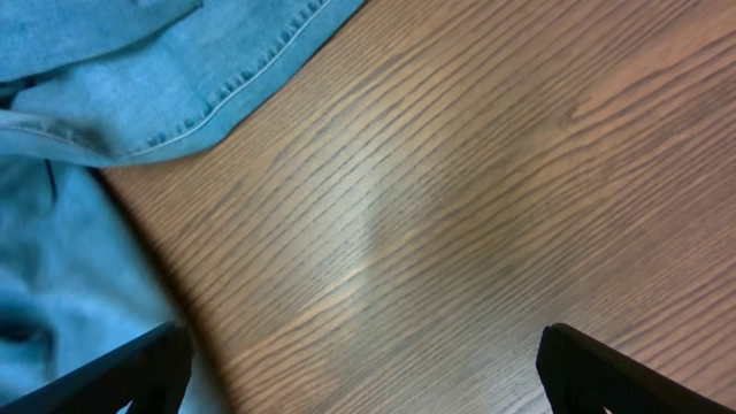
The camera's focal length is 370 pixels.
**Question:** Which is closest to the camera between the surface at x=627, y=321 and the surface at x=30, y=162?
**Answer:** That would be the surface at x=627, y=321.

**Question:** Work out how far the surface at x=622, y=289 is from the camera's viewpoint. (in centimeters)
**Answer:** Looks like 28.8 centimetres.

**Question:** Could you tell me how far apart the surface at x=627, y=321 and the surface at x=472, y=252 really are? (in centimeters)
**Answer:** Around 13.0 centimetres.

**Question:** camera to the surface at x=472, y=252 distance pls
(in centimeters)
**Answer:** About 30.0 centimetres.

